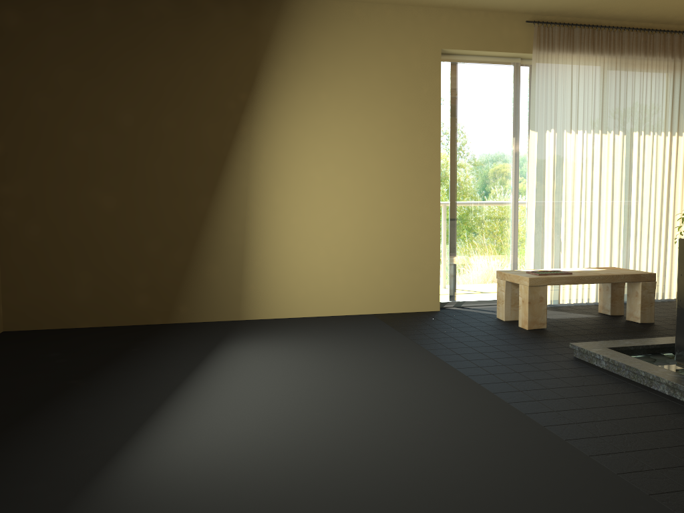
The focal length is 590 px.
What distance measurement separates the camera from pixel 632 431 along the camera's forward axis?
2.46 metres

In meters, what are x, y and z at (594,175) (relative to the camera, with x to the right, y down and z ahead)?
(2.36, -0.67, 5.54)

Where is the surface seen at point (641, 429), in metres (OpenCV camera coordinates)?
(1.26, 0.76, 2.49)

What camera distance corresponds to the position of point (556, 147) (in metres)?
5.43

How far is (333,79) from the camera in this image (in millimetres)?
4986

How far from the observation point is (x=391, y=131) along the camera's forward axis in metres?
5.12

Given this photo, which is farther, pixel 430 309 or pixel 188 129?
pixel 430 309

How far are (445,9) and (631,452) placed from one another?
4.08 metres

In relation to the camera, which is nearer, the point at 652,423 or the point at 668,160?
the point at 652,423

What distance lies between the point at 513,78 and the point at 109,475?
4.83 m

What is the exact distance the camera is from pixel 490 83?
548cm

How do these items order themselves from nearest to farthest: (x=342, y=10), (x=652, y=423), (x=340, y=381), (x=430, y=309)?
(x=652, y=423), (x=340, y=381), (x=342, y=10), (x=430, y=309)

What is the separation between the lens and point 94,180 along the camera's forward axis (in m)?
4.62

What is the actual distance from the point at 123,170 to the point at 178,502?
3338 mm

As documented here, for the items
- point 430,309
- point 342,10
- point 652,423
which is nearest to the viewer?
point 652,423

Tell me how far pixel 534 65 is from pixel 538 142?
2.27 feet

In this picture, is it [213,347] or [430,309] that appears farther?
[430,309]

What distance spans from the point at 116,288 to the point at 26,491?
2.88 meters

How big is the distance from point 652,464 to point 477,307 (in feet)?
11.0

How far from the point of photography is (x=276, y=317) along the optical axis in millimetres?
5013

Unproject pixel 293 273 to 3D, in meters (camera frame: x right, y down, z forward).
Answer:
(-0.41, 0.22, 5.02)

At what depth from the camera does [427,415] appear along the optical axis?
268 cm

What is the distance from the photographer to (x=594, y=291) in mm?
5641
